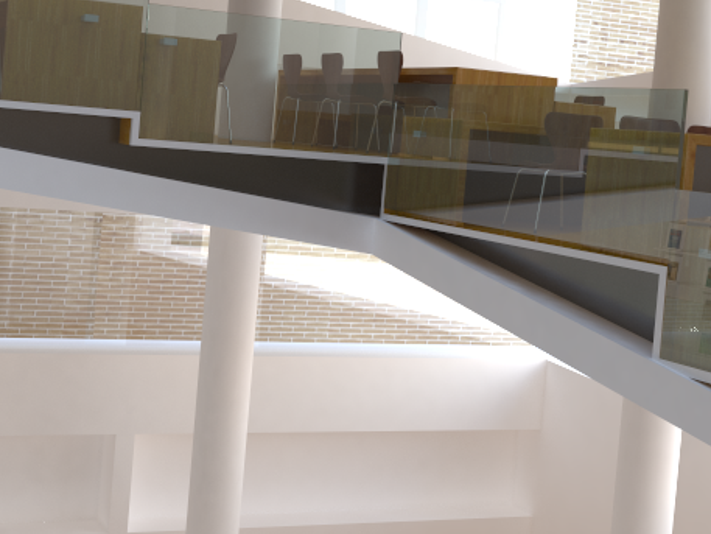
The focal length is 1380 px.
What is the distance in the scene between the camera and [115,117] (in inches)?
314

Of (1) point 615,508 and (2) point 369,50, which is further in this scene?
(1) point 615,508

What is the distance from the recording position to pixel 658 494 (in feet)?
32.5

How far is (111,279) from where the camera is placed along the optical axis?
12654mm

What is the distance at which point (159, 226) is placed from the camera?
1278 centimetres

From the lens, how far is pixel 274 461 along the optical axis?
13766mm

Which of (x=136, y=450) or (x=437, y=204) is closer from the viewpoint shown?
(x=437, y=204)

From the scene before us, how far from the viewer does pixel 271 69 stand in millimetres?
8058

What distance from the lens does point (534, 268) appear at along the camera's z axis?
7.51 meters

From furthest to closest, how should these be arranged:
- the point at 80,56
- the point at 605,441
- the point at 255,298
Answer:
1. the point at 605,441
2. the point at 255,298
3. the point at 80,56

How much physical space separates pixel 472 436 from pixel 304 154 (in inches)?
279

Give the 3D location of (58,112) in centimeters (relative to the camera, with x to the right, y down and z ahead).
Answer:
(-170, -88, 784)

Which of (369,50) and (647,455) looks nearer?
(369,50)

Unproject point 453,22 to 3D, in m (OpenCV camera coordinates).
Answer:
(0.98, -2.46, 13.77)

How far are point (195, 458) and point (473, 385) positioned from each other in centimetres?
389

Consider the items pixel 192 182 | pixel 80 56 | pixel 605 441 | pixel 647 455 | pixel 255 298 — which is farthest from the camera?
pixel 605 441

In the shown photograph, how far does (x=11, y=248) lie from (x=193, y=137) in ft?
15.9

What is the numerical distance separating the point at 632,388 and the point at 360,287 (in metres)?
7.42

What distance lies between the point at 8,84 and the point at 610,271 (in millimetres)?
3363

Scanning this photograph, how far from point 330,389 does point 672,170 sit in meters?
7.58

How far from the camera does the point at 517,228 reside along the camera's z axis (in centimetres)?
726

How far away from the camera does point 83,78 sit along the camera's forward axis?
7604 millimetres

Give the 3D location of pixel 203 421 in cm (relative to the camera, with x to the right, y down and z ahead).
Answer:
(-122, 122, 1105)
